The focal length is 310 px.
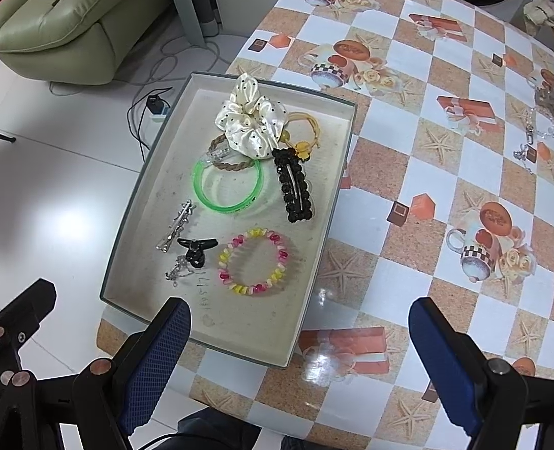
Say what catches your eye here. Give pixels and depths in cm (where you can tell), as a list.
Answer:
- cream polka-dot scrunchie (248, 121): 31.9 cm
- braided band (231, 166)
- silver barrette (177, 228): 32.9 cm
- pastel bead bracelet (253, 264)
- thin chain (177, 271)
- black beaded clip (294, 187): 32.0 cm

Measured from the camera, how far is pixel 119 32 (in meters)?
0.77

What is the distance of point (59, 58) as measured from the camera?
0.77 m

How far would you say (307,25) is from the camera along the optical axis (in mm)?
399

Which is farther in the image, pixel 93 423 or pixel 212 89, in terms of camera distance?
pixel 212 89

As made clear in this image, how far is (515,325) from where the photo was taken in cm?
28.4

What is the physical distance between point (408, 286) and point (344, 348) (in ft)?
0.31

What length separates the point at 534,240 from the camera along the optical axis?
0.30m

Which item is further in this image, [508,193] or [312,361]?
[508,193]

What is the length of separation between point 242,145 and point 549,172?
431 mm

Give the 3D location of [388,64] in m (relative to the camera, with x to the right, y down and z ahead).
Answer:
(0.151, -0.224, 0.375)

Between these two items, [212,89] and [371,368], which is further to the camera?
[212,89]

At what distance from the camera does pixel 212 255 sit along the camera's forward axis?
1.064 ft

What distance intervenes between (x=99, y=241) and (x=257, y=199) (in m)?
0.82

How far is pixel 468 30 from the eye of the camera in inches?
15.06

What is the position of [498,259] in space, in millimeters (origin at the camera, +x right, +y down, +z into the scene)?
(263, 43, 305)

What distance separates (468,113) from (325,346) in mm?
354

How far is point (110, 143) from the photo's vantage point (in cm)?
100.5
